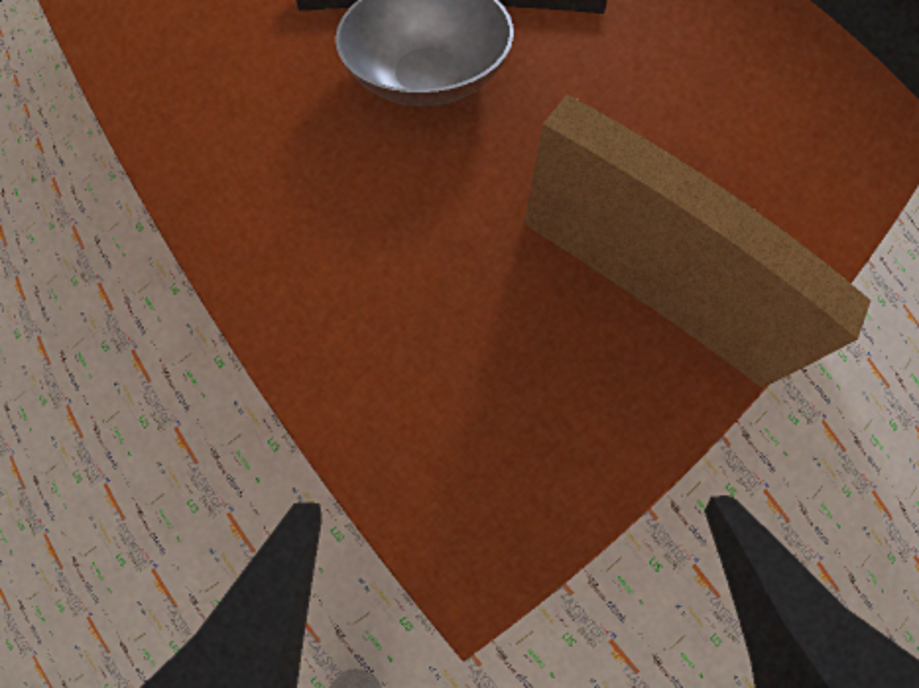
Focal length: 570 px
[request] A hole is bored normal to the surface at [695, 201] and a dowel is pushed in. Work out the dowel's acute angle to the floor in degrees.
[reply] 89
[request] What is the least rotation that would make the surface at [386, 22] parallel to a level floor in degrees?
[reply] 55
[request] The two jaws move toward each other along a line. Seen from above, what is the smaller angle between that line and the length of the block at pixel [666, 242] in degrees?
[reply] 36
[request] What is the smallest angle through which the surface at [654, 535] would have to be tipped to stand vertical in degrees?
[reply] 90
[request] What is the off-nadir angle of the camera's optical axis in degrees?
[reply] 17
